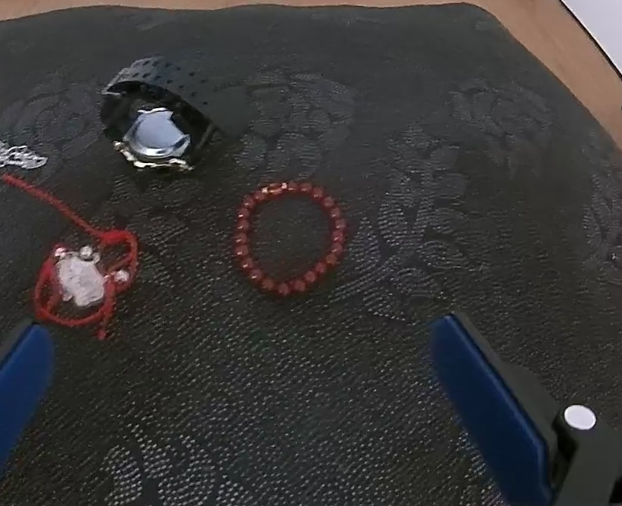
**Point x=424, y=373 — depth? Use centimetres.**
Maybe 22.1 centimetres.

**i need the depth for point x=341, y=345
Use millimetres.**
Roughly 225 millimetres from the viewpoint.

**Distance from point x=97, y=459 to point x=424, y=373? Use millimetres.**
Just about 158 millimetres.

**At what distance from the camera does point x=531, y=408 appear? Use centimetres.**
Roughly 7.9 centimetres from the viewpoint.

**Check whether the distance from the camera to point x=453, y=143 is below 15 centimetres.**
No

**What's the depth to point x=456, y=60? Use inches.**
13.7 inches from the camera.

